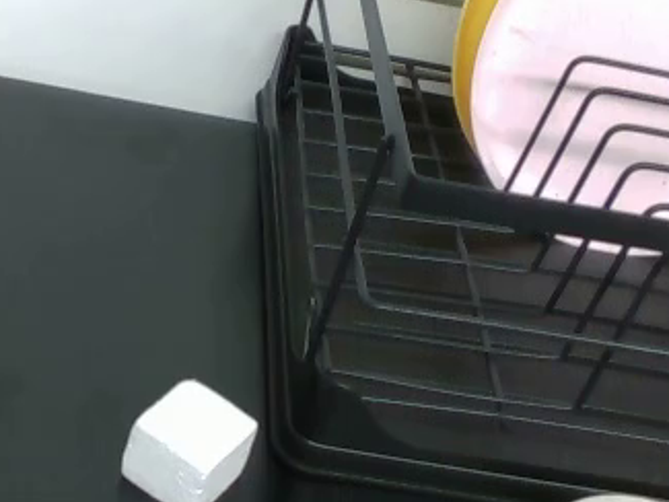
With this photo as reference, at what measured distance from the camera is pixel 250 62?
0.77 metres

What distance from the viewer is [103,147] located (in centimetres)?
65.9

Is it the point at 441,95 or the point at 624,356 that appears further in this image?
the point at 441,95

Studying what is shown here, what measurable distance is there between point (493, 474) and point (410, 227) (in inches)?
6.65

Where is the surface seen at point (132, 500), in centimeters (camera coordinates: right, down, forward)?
(-7.5, 9.3, 45.3)

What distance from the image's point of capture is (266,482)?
0.48 m

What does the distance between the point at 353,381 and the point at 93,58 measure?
33.5 centimetres

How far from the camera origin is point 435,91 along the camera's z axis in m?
0.77

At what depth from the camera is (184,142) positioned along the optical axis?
68.5cm

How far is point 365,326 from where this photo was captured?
54.7 cm

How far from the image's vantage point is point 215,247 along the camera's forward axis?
1.997 ft

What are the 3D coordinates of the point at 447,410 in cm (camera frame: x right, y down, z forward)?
(4.6, 6.5, 50.8)

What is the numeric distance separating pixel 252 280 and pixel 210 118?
0.513 ft

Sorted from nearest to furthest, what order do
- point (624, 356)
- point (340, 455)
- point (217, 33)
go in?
1. point (340, 455)
2. point (624, 356)
3. point (217, 33)

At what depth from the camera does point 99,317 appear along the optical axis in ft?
1.77

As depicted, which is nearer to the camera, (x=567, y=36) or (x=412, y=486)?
(x=412, y=486)

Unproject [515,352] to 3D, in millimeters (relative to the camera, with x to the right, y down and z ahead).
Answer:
(78, 44, 546)

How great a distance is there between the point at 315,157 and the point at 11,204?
0.16 meters

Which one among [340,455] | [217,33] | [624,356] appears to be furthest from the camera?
[217,33]

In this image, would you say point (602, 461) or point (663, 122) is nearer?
point (602, 461)

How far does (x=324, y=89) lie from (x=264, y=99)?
40 millimetres

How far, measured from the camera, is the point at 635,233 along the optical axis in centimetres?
43.7

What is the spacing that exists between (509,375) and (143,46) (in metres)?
0.33
